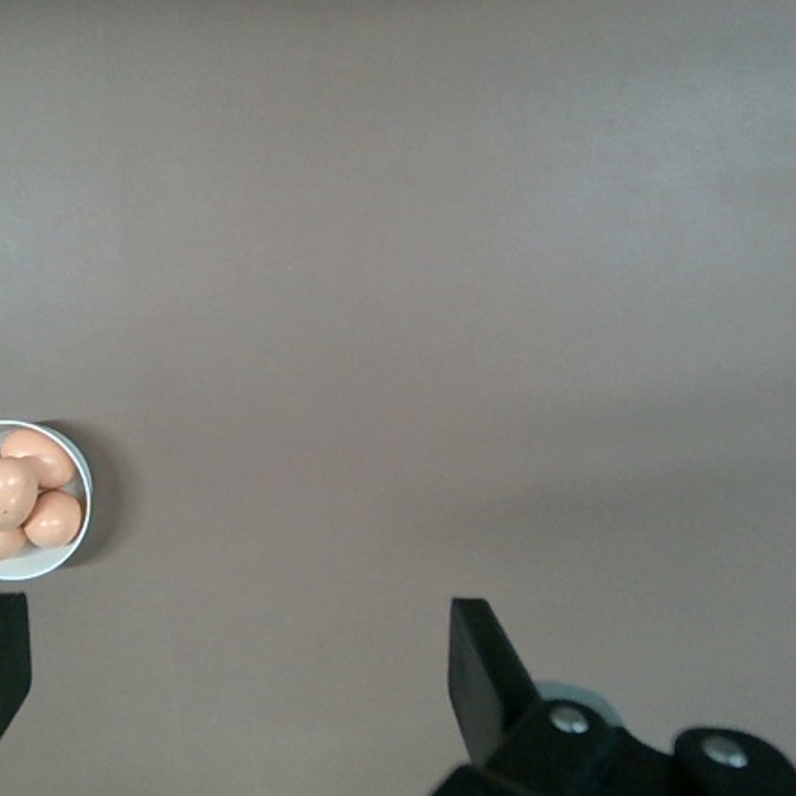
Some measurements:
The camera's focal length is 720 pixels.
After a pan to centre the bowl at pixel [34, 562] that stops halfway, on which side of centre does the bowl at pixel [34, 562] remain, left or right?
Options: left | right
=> left
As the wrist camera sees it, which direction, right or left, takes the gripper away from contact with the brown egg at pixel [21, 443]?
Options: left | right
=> right
